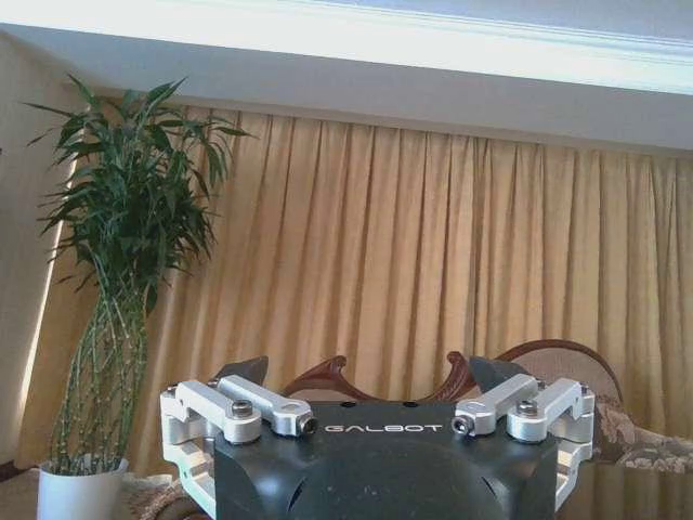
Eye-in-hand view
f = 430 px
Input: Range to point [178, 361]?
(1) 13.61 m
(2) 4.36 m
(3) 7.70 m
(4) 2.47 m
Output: 4
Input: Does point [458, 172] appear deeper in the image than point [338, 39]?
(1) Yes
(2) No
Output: 1
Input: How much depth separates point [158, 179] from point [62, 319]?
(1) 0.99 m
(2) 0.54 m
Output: 2
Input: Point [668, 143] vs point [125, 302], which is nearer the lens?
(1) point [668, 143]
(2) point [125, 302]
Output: 2
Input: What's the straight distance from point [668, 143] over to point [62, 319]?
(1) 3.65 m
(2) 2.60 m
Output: 1
